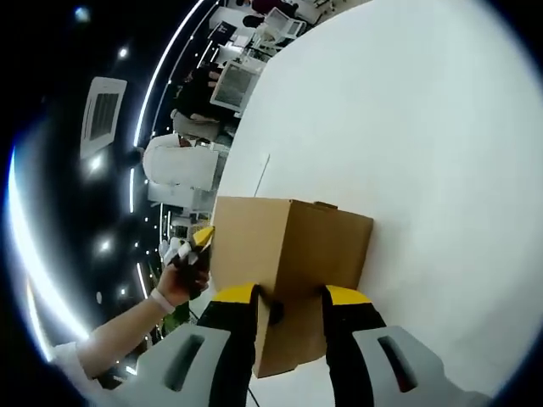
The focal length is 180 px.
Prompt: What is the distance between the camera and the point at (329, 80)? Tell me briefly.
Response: In camera coordinates, the point at (329, 80) has a depth of 0.235 metres.

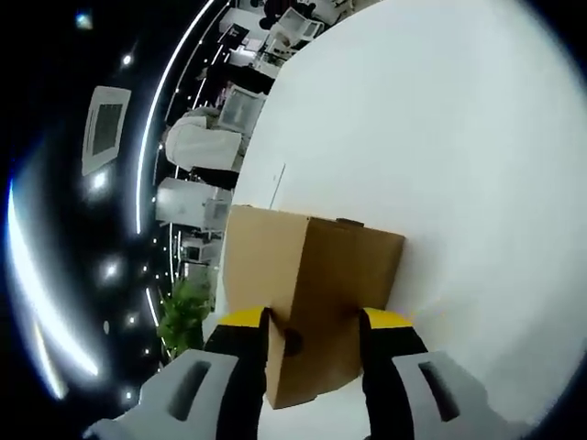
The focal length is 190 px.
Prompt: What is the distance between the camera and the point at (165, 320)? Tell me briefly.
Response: In camera coordinates, the point at (165, 320) has a depth of 0.539 metres.

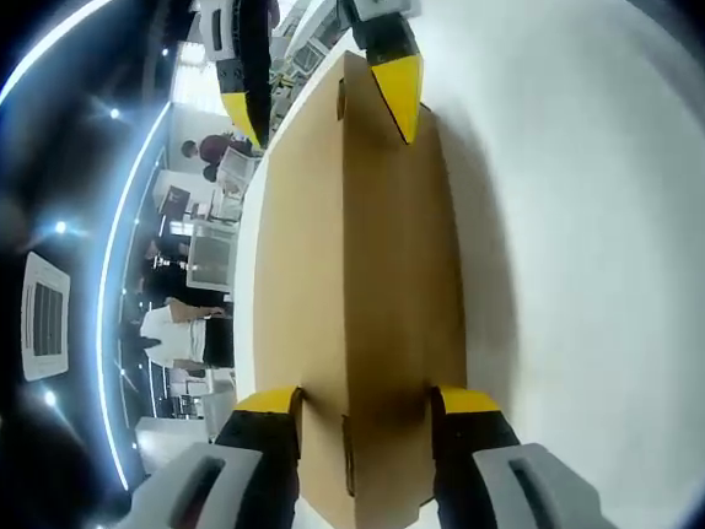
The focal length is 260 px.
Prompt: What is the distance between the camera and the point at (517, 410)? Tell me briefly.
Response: In camera coordinates, the point at (517, 410) has a depth of 0.104 metres.

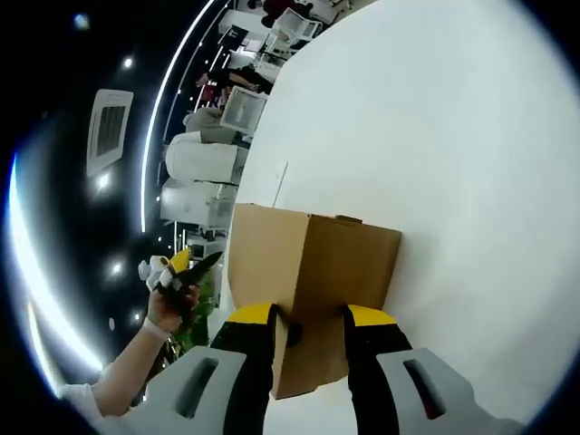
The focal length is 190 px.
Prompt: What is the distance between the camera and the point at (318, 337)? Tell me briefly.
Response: In camera coordinates, the point at (318, 337) has a depth of 0.110 metres.

